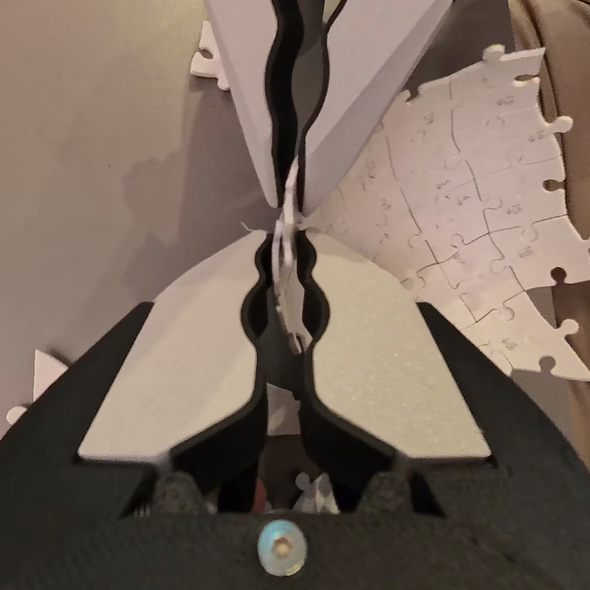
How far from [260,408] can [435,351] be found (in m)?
0.04

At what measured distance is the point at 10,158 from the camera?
0.461 ft

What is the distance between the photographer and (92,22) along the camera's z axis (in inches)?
6.03

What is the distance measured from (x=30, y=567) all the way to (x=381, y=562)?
4.3 centimetres

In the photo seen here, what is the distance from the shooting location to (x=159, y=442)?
66 mm

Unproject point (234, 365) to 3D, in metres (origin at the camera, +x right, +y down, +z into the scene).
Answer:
(-0.012, 0.013, 0.079)

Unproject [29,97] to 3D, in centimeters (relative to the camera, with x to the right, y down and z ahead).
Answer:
(-10.0, -7.4, 14.4)

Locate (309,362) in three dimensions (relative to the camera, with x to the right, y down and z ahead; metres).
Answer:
(0.002, 0.013, 0.080)

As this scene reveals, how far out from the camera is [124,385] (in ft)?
0.24

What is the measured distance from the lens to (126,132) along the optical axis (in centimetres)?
15.4

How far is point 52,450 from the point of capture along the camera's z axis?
6.4cm

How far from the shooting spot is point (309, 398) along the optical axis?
73mm

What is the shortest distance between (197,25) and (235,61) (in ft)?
0.30

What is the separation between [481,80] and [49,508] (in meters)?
0.16

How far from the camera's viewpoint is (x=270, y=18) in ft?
0.30

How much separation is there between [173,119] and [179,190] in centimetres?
3.0

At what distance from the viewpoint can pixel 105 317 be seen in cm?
14.7
